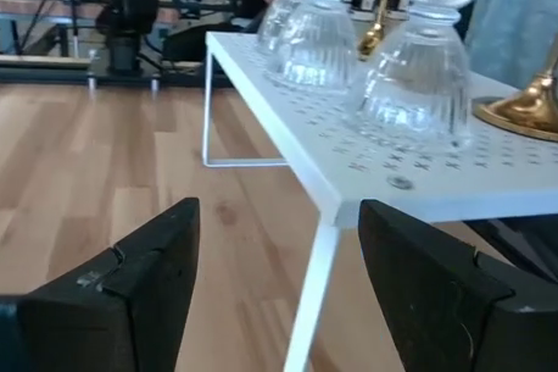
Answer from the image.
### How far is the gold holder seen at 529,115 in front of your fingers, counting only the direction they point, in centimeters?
13.0 cm

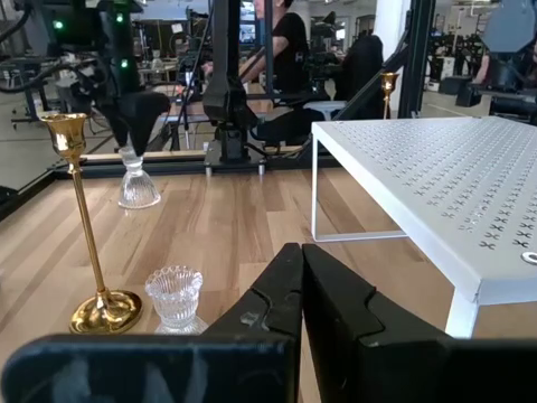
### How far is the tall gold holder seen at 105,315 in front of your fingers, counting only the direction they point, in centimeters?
18.6 cm

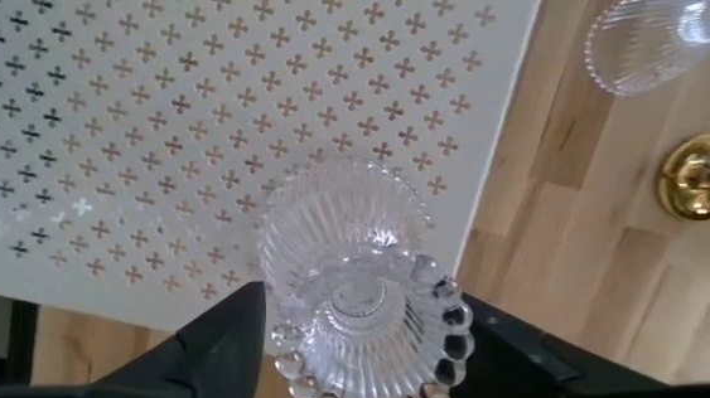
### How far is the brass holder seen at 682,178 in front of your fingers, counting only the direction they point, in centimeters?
20.9 cm

